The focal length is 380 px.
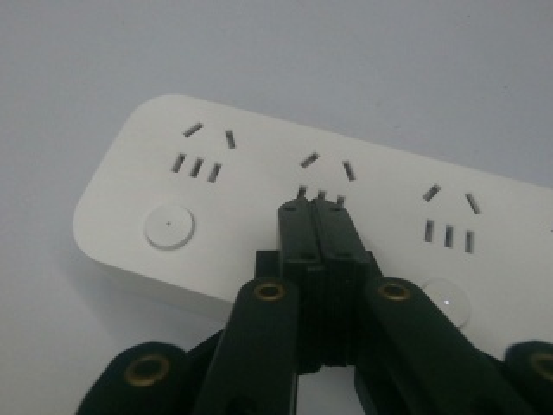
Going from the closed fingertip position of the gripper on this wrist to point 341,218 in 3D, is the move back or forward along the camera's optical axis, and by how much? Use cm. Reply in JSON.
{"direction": "back", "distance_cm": 2.3}

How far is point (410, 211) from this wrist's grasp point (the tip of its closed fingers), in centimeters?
3.7

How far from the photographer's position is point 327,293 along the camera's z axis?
74 millimetres

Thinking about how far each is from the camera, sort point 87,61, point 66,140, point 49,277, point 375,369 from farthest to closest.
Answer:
point 87,61 > point 66,140 > point 49,277 > point 375,369

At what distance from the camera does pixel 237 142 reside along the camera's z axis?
0.13m

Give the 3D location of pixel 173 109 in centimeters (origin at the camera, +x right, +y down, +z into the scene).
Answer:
(-3.7, -3.5, 13.3)

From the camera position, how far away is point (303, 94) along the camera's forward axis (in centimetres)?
18.1

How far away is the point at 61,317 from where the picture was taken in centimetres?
12.9

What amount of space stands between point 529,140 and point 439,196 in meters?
0.09

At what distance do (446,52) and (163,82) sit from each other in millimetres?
148

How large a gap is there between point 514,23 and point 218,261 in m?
0.22

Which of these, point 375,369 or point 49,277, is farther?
point 49,277

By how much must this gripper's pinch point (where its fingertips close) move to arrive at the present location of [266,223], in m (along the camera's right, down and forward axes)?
(-0.010, -0.001, 0.003)

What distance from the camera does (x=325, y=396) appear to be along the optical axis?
0.396ft

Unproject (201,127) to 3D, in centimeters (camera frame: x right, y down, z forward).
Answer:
(-2.6, -2.8, 13.1)

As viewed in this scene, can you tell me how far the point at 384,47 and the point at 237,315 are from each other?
18.1 centimetres

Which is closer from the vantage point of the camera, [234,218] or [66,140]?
[234,218]

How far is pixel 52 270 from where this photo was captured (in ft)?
0.45

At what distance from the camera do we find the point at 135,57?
0.19 metres

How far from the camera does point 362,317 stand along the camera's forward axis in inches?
2.78

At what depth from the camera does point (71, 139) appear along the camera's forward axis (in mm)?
162

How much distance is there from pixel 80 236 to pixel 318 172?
77 mm

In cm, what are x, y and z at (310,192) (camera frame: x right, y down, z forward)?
(1.1, -0.5, 12.1)

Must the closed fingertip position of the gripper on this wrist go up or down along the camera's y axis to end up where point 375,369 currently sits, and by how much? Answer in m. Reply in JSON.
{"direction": "down", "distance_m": 0.022}

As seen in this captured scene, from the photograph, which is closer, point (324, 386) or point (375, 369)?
point (375, 369)

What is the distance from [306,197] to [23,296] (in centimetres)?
10.7

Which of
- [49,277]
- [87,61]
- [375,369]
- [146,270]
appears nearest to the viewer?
[375,369]
